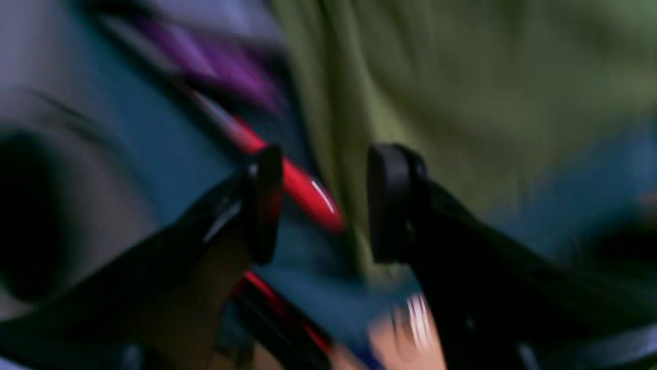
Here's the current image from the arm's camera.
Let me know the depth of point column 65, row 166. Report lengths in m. I'd estimate 0.177 metres.
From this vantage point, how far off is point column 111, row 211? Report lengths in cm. The depth is 18.7 centimetres.
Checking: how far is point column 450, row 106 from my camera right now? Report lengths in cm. Somewhere near 21.6 centimetres.
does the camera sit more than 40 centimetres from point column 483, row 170 No.
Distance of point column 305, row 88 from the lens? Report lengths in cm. Roughly 18.2 centimetres from the viewpoint.
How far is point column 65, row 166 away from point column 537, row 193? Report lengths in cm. About 35.1 centimetres.
